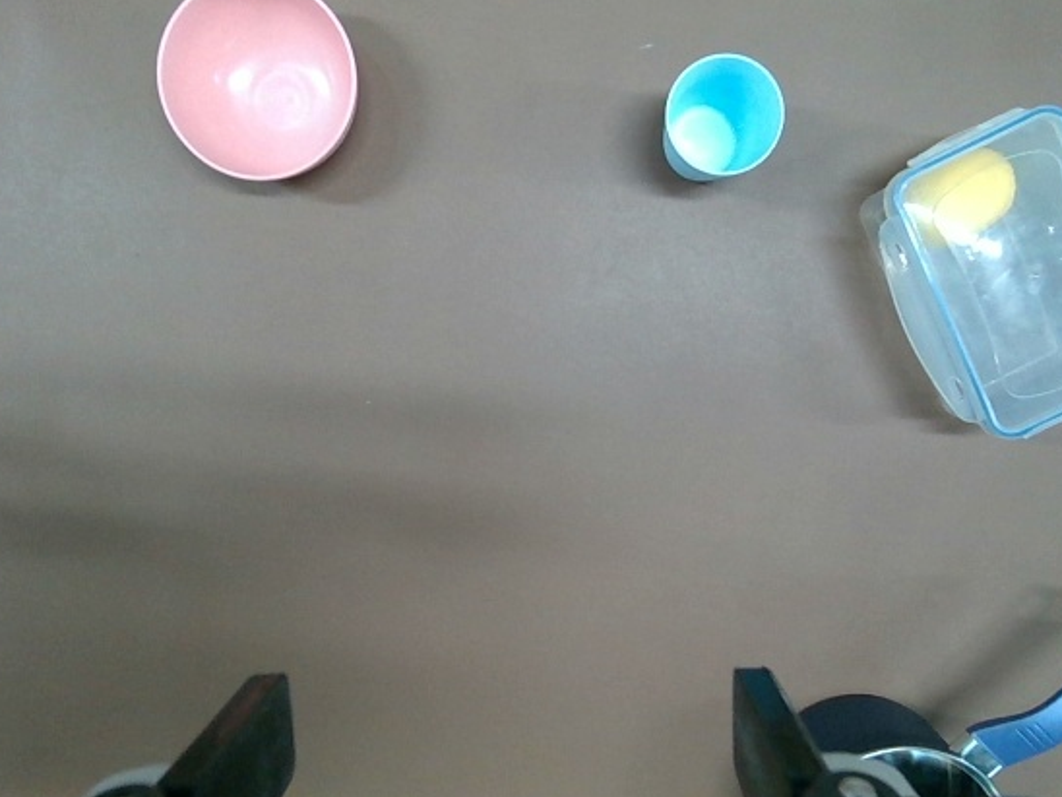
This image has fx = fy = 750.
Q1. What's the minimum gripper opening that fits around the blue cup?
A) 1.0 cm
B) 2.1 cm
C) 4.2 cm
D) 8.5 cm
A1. D)

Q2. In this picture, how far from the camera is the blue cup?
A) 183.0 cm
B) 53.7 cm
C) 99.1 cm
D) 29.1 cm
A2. B)

